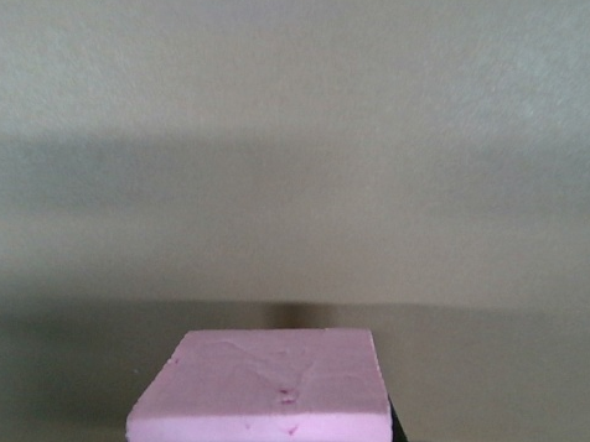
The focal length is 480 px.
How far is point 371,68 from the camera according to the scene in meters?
0.184

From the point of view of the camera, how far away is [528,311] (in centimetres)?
19.6

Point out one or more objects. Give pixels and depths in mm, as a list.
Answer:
- pink block [262, 427]: 106 mm

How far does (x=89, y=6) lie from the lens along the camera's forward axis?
0.189 m

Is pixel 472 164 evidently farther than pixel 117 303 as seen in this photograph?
No

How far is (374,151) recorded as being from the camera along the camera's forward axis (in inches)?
7.47

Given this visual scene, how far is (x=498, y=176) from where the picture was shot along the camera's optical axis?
0.613 ft

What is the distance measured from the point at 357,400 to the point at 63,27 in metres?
0.178

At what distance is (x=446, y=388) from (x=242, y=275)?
103mm

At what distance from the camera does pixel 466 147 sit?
0.610ft

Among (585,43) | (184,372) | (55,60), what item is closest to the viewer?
(184,372)

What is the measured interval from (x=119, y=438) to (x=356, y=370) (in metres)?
0.156

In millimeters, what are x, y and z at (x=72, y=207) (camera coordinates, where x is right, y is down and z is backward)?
(-95, -6, -207)

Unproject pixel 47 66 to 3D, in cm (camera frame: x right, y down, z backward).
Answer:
(-9.9, -6.2, -19.6)

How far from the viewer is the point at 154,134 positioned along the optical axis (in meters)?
0.197

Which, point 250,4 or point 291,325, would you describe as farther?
point 291,325

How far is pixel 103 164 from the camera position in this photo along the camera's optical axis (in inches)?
7.93

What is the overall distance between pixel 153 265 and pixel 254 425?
0.118 m
